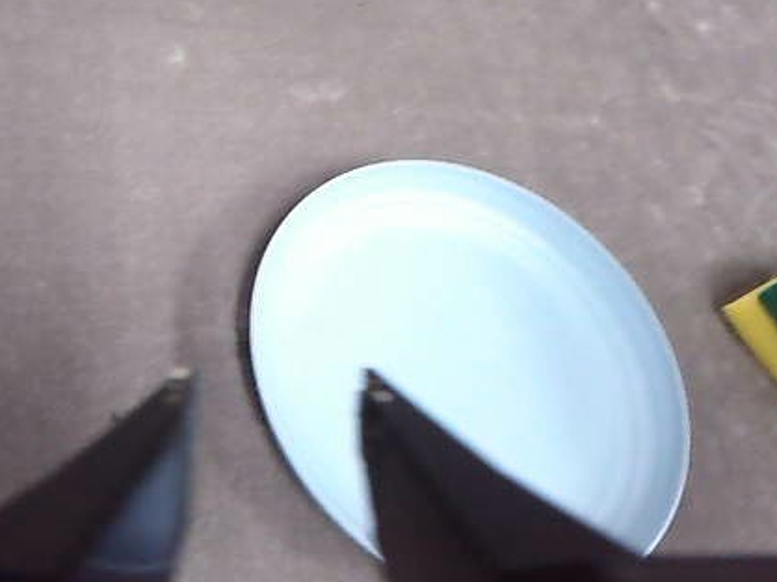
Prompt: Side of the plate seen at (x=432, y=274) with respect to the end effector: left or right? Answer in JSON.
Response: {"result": "right"}

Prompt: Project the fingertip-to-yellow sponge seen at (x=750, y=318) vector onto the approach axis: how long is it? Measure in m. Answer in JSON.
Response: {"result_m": 0.280}

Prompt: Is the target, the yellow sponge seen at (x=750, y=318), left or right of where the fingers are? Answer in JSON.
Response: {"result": "right"}

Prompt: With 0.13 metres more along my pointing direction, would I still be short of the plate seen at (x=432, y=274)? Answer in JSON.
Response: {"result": true}

